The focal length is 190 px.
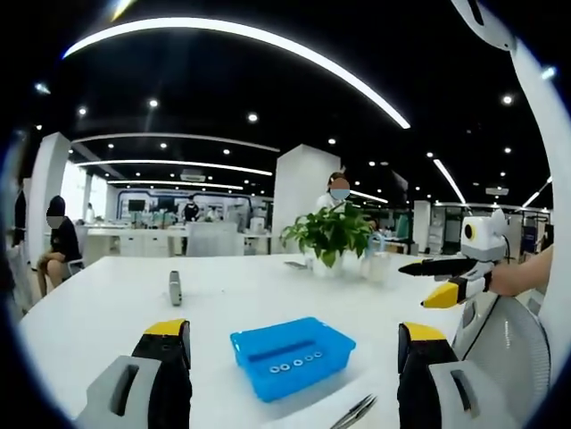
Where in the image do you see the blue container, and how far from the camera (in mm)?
[268, 383], 169 mm

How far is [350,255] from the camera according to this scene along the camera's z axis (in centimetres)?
141.8

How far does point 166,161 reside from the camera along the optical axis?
352.7 centimetres

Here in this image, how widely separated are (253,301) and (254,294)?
0.054 meters

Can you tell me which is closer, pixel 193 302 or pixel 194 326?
pixel 194 326

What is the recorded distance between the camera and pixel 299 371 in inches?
7.52

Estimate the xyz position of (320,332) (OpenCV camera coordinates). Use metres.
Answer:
(0.048, 0.189, 0.318)

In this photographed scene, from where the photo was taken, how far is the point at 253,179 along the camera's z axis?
492.9 centimetres

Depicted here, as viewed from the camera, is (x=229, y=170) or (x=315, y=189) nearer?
(x=315, y=189)

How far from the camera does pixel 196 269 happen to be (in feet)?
2.523

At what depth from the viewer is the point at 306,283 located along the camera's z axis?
71.6cm

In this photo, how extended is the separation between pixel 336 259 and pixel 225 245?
3.903 ft

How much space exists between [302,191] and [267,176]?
7.769ft

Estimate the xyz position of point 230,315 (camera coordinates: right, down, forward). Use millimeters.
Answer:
(-162, 205, 418)

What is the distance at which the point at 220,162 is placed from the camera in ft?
13.806

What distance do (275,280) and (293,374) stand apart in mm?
563

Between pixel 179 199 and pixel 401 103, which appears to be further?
pixel 179 199

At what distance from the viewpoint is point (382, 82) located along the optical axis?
1.429 m
